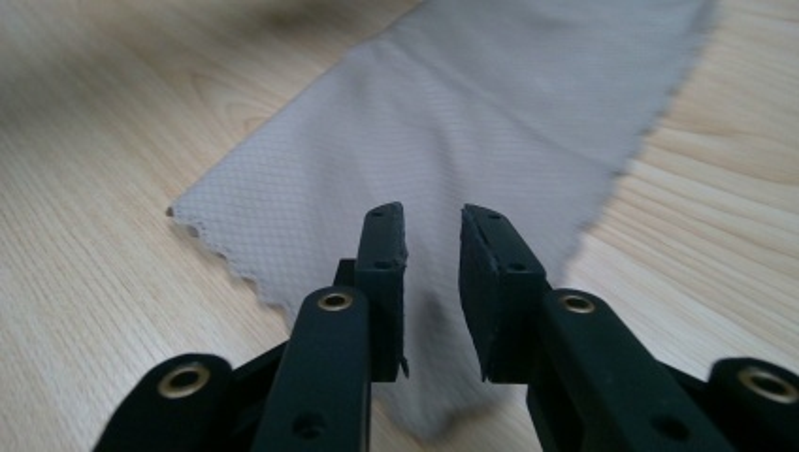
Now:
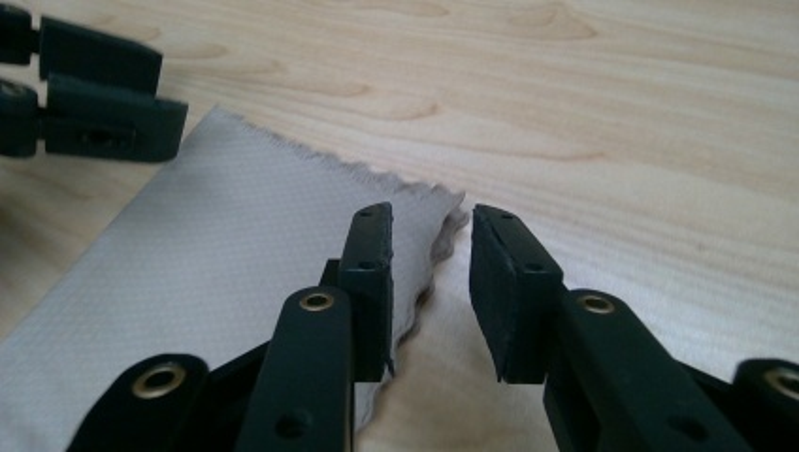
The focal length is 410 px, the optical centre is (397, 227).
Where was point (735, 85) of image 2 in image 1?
out of view
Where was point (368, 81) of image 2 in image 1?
out of view
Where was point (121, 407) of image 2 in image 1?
on the gripper
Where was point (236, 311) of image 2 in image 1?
[533, 51]
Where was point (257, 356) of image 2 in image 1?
on the gripper
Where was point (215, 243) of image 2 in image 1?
[511, 17]
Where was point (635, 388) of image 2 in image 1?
on the gripper
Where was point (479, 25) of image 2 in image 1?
out of view
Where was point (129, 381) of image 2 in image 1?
on the gripper
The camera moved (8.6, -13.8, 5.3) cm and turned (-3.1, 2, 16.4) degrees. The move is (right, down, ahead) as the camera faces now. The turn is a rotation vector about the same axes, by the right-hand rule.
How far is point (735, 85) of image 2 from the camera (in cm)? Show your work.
In image 1: out of view, so can't triangulate
Depth by eye ≈ 15.2 cm
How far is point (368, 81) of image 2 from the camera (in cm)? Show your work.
In image 1: out of view, so can't triangulate
Depth by eye ≈ 18.1 cm
